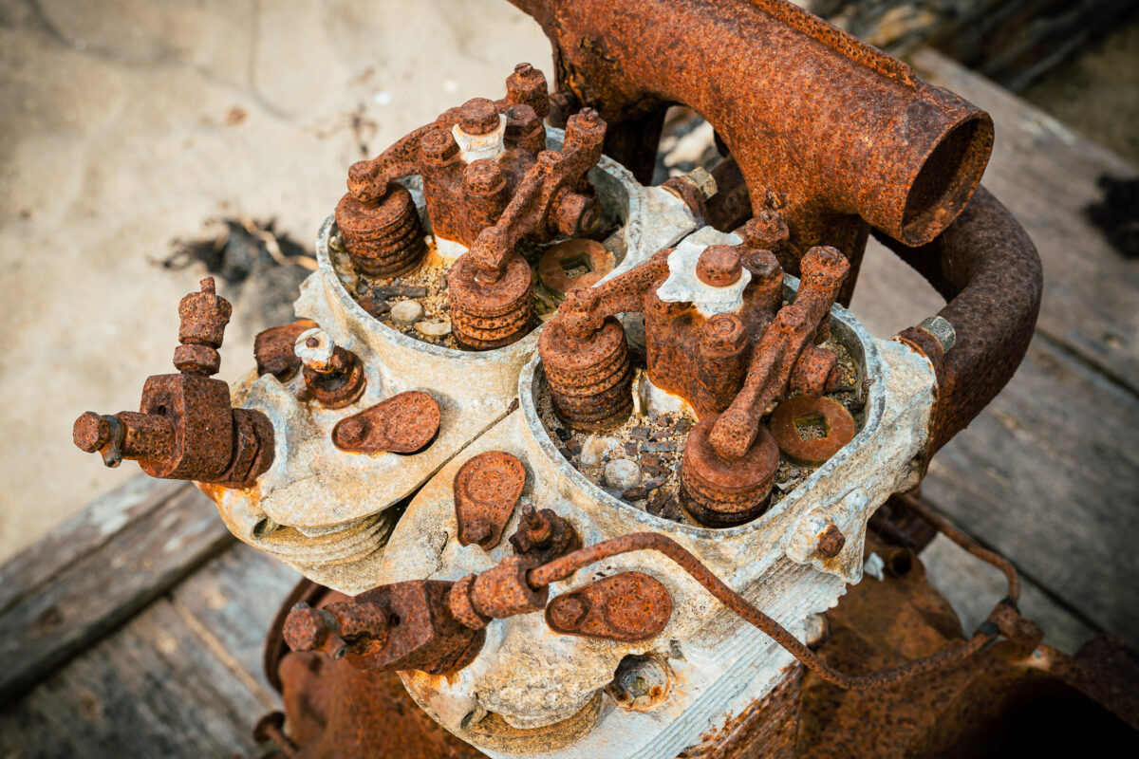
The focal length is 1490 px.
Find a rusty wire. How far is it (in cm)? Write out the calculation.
Pixel: (752, 611)
Edge pixels: (530, 570), (970, 656)
Apparent size = sqrt((970 - 530)**2 + (656 - 570)**2) = 448 px
Real size ~ 24.9 cm
Depth = focal length * real size / apparent size = 1490 * 24.9 / 448 = 82.8 cm
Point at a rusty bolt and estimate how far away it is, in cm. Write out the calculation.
Pixel: (507, 589)
Edge pixels: (471, 594), (547, 586)
Apparent size = sqrt((547 - 471)**2 + (594 - 586)**2) = 76 px
Real size ~ 4.1 cm
Depth = focal length * real size / apparent size = 1490 * 4.1 / 76 = 80.4 cm
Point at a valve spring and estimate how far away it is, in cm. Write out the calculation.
Pixel: (588, 376)
Edge pixels: (559, 324), (606, 428)
Apparent size = sqrt((606 - 559)**2 + (428 - 324)**2) = 114 px
Real size ~ 6.9 cm
Depth = focal length * real size / apparent size = 1490 * 6.9 / 114 = 90.2 cm
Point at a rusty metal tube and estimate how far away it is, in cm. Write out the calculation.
Pixel: (975, 308)
Edge pixels: (936, 450), (991, 194)
Apparent size = sqrt((991 - 936)**2 + (450 - 194)**2) = 262 px
Real size ~ 17.9 cm
Depth = focal length * real size / apparent size = 1490 * 17.9 / 262 = 101.8 cm
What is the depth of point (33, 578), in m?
1.48
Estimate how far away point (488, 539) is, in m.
0.91
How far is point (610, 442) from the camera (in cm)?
93.3
